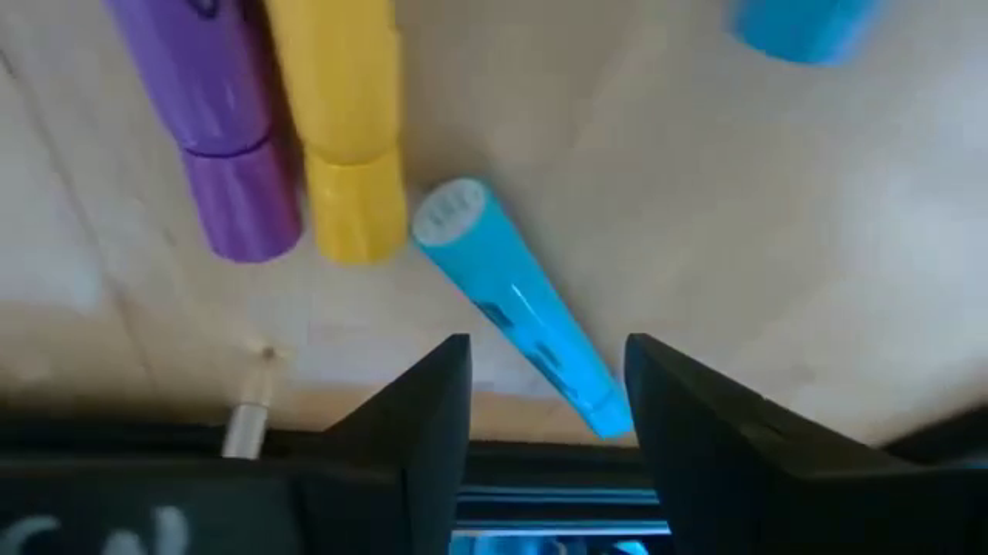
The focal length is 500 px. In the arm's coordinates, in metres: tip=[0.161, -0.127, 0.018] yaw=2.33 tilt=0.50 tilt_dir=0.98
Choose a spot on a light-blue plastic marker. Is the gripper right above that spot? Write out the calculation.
Light-blue plastic marker: pixel (517, 302)
Going straight down, the gripper lands at: (534, 326)
Offset right in the image ≈ -0.005 m
Offset up in the image ≈ 0.010 m
Image right, in the arm's axes = (cos(yaw), sin(yaw)) = (cos(2.33), sin(2.33)) = (-0.688, 0.725)
Image up, in the arm's axes = (-sin(yaw), cos(yaw)) = (-0.725, -0.688)
Move = offset right · image right + offset up · image up = -0.005 · (-0.688, 0.725) + 0.010 · (-0.725, -0.688) = (-0.004, -0.011) m
Target = tip + move = (0.161, -0.127) + (-0.004, -0.011) = (0.157, -0.138) m
Distance to move = √((-0.004)² + (-0.011)²) = 0.012 m
Lined up (within 0.02 m)? 0.012 < 0.02, so yes
